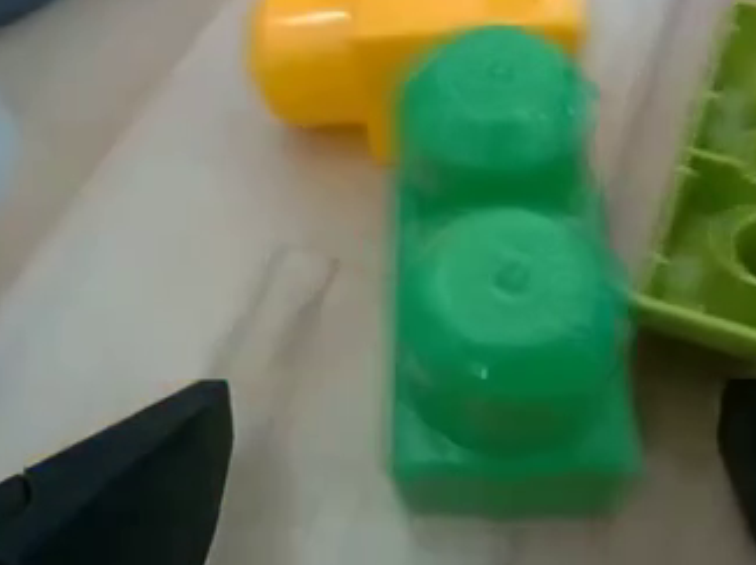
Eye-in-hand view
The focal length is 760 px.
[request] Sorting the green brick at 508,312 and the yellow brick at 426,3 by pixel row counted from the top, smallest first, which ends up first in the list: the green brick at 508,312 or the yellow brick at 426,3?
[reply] the yellow brick
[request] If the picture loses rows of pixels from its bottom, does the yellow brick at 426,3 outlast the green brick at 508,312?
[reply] yes
